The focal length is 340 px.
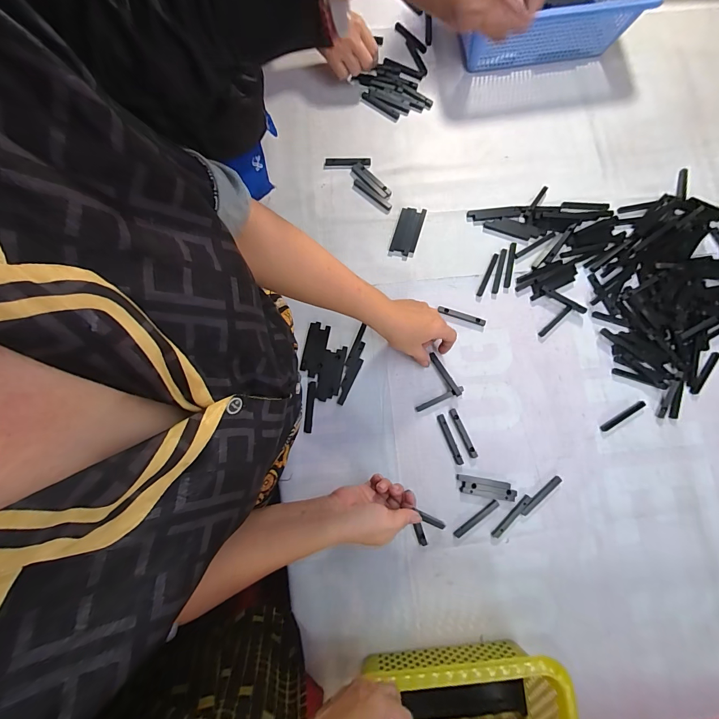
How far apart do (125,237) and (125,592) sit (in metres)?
0.203

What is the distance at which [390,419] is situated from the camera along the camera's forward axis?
0.517 meters

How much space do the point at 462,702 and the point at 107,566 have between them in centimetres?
50.9

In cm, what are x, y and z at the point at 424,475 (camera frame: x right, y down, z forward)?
(9.4, 16.9, 50.3)

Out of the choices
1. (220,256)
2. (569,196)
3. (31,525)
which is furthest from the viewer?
(569,196)

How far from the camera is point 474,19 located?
0.234m

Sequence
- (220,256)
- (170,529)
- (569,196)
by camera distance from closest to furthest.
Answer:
(170,529)
(220,256)
(569,196)

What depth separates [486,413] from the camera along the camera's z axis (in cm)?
52.2

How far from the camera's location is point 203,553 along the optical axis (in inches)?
8.92

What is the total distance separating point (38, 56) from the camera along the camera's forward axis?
0.493ft

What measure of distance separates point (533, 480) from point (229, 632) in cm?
46.4

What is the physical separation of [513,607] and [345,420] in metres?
0.345

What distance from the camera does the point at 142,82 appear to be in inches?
10.17

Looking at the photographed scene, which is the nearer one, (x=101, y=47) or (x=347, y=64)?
(x=101, y=47)

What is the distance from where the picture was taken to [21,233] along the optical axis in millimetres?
165

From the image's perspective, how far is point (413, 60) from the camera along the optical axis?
0.633 m

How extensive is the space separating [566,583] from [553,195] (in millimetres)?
596

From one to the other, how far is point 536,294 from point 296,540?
493 mm

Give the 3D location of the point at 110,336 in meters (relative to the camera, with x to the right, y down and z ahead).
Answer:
(-0.129, -0.012, 0.179)

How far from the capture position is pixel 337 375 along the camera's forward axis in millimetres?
524

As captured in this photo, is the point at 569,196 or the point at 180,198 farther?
the point at 569,196

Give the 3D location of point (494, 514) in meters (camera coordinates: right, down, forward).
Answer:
(0.191, 0.220, 0.488)

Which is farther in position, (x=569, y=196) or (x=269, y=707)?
(x=569, y=196)
